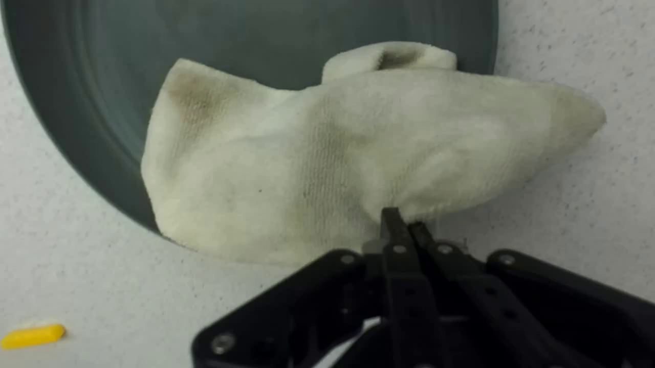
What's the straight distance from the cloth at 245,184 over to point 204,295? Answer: 16.9 centimeters
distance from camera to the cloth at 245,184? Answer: 18.0 centimeters
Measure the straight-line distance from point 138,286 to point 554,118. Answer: 31.3 centimeters
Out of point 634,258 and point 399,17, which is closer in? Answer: point 399,17
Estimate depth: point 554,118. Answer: 16.6 centimeters
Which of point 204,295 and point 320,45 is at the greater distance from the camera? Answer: point 204,295
